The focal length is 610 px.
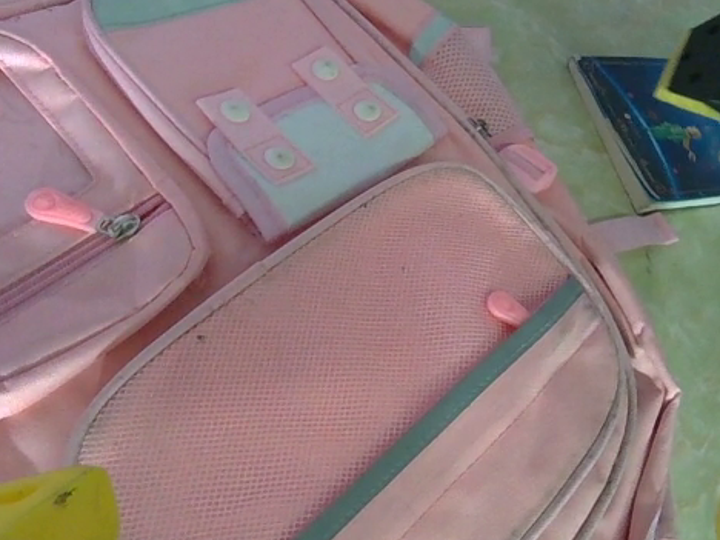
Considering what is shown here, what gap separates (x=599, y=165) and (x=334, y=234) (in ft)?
0.879

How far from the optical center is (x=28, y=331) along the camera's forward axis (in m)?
0.240

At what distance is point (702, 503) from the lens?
1.123 feet

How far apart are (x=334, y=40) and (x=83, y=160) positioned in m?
0.152

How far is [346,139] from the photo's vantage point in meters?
0.302

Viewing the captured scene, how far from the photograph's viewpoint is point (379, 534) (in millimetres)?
222

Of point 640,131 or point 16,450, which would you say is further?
point 640,131

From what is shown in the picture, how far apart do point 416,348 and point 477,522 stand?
0.239 feet

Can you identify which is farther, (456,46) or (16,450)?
(456,46)

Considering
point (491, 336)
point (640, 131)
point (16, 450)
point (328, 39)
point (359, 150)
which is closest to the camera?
point (16, 450)

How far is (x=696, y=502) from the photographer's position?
341 millimetres

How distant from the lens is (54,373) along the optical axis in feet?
0.750

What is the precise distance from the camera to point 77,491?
0.088m

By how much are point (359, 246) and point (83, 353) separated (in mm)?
116

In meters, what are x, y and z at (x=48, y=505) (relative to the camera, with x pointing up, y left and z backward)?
(-0.031, 0.041, -0.082)

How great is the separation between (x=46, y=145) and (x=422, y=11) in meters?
0.229

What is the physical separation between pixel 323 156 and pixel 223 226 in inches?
2.33

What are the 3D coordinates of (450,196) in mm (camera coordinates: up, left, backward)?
(35, -43, -288)

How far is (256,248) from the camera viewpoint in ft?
0.888

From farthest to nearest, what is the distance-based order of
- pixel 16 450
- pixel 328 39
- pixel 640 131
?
pixel 640 131 → pixel 328 39 → pixel 16 450

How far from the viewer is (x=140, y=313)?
24.6cm

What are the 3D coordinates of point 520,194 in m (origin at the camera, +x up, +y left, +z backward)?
(0.040, -0.086, -0.318)

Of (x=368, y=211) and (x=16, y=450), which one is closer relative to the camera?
(x=16, y=450)
